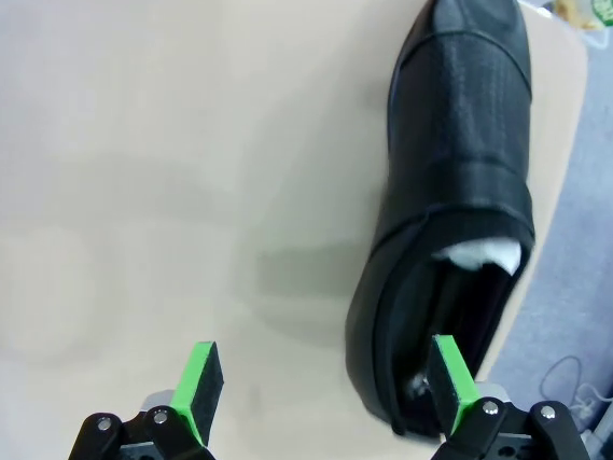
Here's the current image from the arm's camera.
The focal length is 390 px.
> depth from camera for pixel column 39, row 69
Approx. 213 millimeters.
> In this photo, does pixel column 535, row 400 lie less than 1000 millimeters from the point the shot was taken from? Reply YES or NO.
NO.
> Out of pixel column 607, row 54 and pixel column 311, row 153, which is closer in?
Pixel column 311, row 153.
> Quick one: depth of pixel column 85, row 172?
Approx. 232 millimeters.
